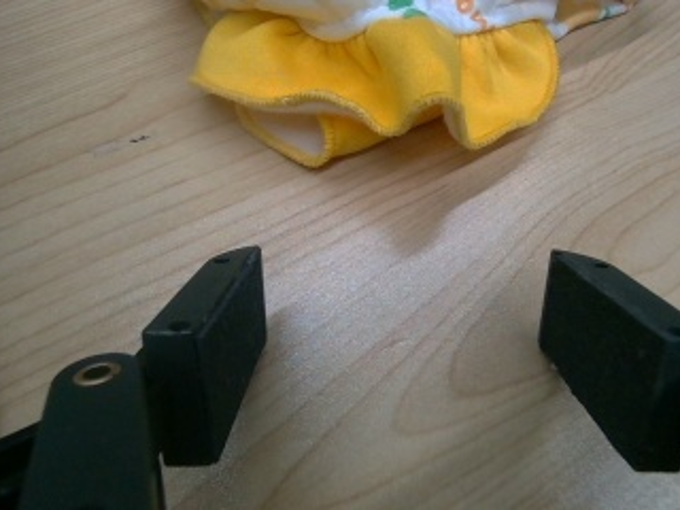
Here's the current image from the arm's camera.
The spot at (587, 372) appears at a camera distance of 7.6 cm.
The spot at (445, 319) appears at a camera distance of 10.7 cm.
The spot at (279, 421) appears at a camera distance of 9.7 cm.
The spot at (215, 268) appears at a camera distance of 8.3 cm.
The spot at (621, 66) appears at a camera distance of 14.9 cm.
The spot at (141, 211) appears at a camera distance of 12.5 cm.
